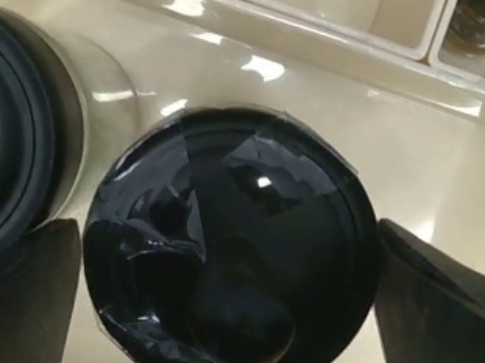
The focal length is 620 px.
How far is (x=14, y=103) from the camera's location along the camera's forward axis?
12.2 centimetres

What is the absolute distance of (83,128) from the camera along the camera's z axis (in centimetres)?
14.1

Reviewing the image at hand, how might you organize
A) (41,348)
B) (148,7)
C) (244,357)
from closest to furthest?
(244,357) → (41,348) → (148,7)

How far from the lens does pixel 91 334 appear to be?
242 mm

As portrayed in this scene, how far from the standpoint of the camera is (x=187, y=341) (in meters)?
0.119

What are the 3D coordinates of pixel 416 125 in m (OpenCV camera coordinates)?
(0.067, -0.022, 0.236)

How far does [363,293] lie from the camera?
0.124 m

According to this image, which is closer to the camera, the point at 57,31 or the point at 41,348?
the point at 41,348

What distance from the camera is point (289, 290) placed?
119mm

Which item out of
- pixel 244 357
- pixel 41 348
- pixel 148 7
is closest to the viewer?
pixel 244 357

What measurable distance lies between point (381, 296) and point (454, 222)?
11.3 cm

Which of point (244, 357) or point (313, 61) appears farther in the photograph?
point (313, 61)

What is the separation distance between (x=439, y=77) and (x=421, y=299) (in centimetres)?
7.5

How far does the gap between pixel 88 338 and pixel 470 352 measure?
183mm

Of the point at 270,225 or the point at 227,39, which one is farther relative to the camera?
the point at 227,39

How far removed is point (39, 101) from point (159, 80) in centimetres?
10.9

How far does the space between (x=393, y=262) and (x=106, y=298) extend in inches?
2.31

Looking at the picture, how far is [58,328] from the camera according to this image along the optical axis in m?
0.134

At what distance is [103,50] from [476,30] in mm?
131

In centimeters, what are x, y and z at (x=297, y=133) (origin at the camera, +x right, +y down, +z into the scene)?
(1.1, -1.0, 12.2)

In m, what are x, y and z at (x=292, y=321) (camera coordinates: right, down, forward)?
(0.008, 0.023, 0.104)

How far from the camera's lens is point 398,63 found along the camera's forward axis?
16.4 cm

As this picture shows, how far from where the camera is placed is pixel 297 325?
0.120 metres
